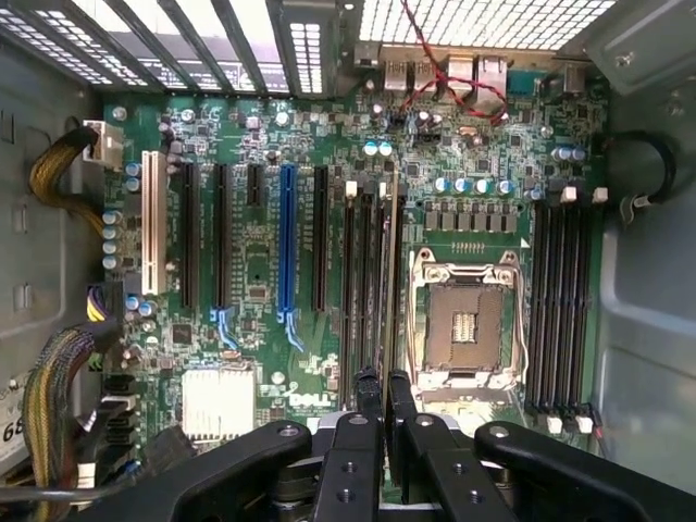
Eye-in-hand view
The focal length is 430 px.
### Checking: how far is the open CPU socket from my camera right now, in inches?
The camera is 11 inches from the open CPU socket.

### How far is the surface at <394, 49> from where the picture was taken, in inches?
It's about 9 inches away.

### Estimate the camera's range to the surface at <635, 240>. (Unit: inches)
10 inches or so.

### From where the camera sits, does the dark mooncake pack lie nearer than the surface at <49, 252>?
The camera can't see the dark mooncake pack from here.

